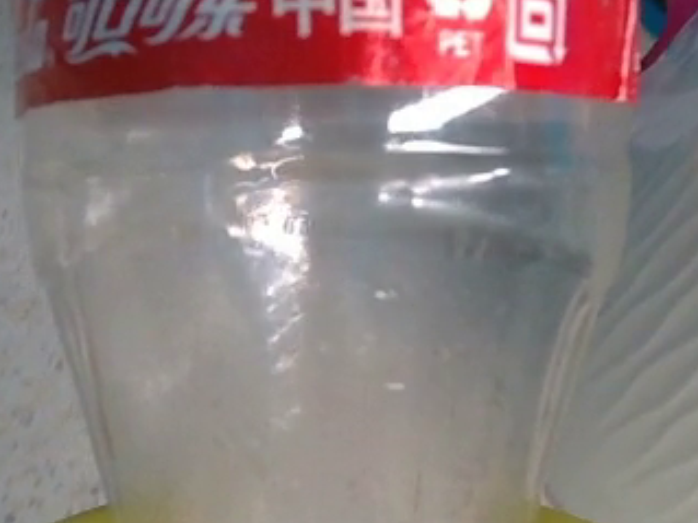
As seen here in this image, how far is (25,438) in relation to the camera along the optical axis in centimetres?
29.1

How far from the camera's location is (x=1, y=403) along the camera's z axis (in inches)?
11.63

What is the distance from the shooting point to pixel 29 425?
0.966ft

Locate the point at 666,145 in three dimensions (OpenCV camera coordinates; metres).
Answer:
(0.104, -0.038, 0.282)

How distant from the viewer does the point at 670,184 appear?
0.280 m

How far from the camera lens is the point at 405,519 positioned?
0.204 ft

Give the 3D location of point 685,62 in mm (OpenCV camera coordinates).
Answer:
(111, -66, 283)

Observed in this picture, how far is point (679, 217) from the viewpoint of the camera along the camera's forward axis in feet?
0.917

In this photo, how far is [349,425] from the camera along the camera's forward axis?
0.204 feet

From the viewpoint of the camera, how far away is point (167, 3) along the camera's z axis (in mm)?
61

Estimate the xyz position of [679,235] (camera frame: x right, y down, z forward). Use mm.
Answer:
(108, -9, 281)

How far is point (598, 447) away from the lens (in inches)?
13.25
